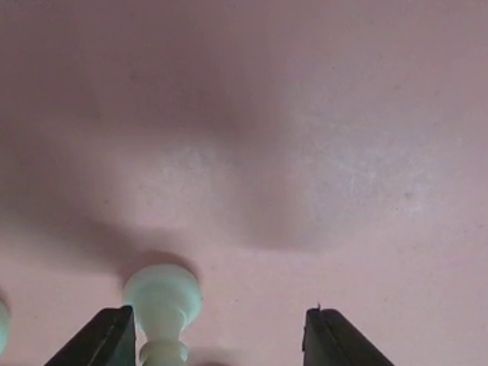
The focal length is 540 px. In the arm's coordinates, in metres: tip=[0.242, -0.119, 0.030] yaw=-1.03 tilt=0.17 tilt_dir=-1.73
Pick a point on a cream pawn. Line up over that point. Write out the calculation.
Cream pawn: pixel (161, 299)
Spot straight below the gripper: (211, 277)
Error right in the image ≈ -0.010 m
Error up in the image ≈ 0.000 m
Image right, in the arm's axes = (cos(yaw), sin(yaw)) = (cos(-1.03), sin(-1.03)) = (0.515, -0.857)
Image up, in the arm's axes = (-sin(yaw), cos(yaw)) = (0.857, 0.515)
Move = error right * image right + error up * image up = -0.010 * (0.515, -0.857) + 0.000 * (0.857, 0.515) = (-0.005, 0.009) m
New position = tip + move = (0.242, -0.119) + (-0.005, 0.009) = (0.237, -0.110) m
Distance to move = sqrt((-0.005)^2 + 0.009^2) = 0.010 m
Lined up already (within 0.02 m)? 0.010 < 0.02, so yes
